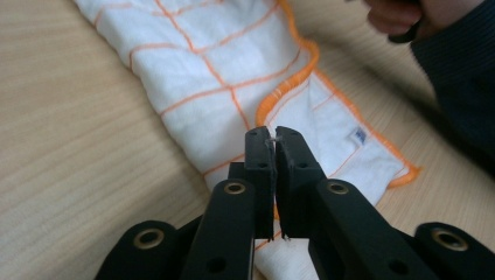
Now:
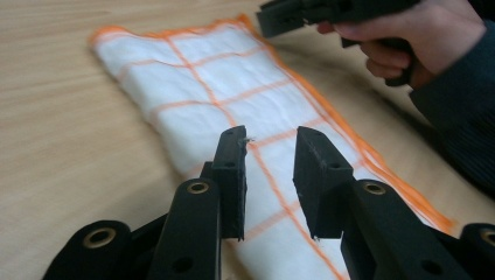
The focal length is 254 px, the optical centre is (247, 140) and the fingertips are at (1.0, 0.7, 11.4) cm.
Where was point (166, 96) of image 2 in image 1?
[143, 38]
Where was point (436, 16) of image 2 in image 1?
out of view
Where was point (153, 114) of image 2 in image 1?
[130, 55]
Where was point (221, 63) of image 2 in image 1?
[200, 13]
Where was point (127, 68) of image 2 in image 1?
[103, 11]
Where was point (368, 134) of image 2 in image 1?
[346, 87]
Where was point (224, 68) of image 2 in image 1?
[204, 17]
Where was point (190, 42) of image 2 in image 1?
out of view
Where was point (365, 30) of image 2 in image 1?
out of view
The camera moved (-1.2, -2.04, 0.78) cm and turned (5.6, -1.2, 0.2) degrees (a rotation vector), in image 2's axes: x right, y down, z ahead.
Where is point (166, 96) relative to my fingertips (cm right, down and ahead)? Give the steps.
Same point in image 1: (143, 38)
Lens distortion: small
Without the rotation = (143, 38) rotated by (-5.6, 1.2, -0.2) degrees = (152, 67)
Disparity in y = 67 - 96 = -29 px
Pixels from centre = 67 - 140 = -73 px
Depth = (focal length · move down - pixels from centre · move ahead) / disparity = (254 · (-2.04) - (-73) · 0.78) / (-29) = (-518.16 - (-56.94)) / (-29) = -461.22 / (-29) = 15.9 cm
Right of the camera = (x - centre x) · depth / focal length = (166 - 247) · 15.9 / 254 = -5.1 cm
Down from the camera = (y - centre y) · depth / focal length = (96 - 140) · 15.9 / 254 = -2.8 cm
From the fingertips = (right, down, depth) - fingertips = (-5.1, -2.8, 15.9) - (1.0, 0.7, 11.4) = (-6.1, -3.5, 4.5) cm
Between the fingers? no
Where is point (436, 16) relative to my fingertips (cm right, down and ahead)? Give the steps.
Same point in image 1: out of view, so can't triangulate
Estimated depth ≈ 18.2 cm
Right of the camera = (x - centre x) · depth / focal length = (436 - 247) · 18.2 / 254 = 13.5 cm
Down from the camera = (y - centre y) · depth / focal length = (16 - 140) · 18.2 / 254 = -8.9 cm
From the fingertips = (right, down, depth) - fingertips = (13.5, -8.9, 18.2) - (1.0, 0.7, 11.4) = (12.5, -9.6, 6.8) cm
Between the fingers? no
